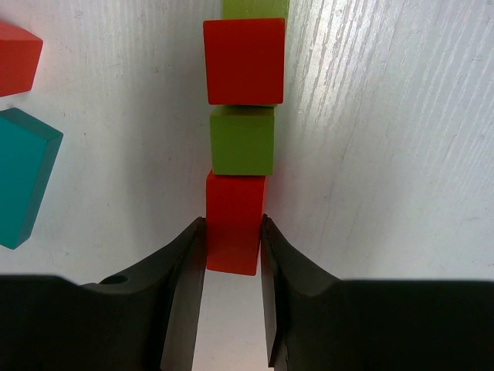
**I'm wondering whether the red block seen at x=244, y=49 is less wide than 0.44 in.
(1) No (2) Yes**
1

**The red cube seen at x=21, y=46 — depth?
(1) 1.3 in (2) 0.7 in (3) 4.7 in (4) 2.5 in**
3

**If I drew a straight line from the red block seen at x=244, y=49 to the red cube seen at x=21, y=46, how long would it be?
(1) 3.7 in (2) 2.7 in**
1

